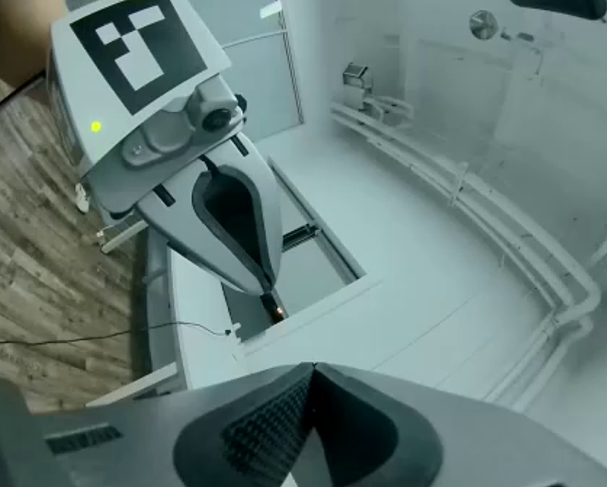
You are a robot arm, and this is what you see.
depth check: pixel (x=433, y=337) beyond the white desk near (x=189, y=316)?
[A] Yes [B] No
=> A
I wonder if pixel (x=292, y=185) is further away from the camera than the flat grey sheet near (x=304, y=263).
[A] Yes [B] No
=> A
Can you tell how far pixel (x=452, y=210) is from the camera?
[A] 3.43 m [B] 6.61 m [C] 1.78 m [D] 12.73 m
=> C
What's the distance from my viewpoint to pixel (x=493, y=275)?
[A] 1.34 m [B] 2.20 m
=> A
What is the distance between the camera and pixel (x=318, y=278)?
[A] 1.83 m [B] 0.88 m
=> A
